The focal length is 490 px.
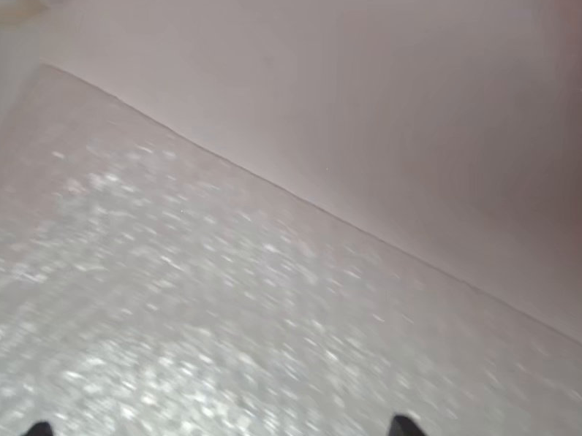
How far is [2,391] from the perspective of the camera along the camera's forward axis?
22.4 centimetres

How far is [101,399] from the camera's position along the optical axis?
223 millimetres

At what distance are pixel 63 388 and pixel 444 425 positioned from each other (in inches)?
6.58

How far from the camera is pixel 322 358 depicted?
223 mm

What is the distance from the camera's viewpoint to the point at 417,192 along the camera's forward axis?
0.747ft

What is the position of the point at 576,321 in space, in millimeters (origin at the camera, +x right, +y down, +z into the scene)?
(115, 38, 222)

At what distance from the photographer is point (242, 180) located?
9.06 inches

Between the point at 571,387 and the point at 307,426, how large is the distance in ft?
0.352

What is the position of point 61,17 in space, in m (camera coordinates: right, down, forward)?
(-0.122, -0.099, 0.240)

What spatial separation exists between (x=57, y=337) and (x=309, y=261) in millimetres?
123

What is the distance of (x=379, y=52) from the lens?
23.4cm

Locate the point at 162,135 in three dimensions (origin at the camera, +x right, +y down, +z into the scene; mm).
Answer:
(-64, -38, 233)

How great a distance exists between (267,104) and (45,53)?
0.121 m

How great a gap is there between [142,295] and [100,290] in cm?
2.1

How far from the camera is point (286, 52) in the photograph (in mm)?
235

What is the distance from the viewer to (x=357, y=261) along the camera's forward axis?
0.742 ft

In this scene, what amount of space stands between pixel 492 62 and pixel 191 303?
6.75 inches

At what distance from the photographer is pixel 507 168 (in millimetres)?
228
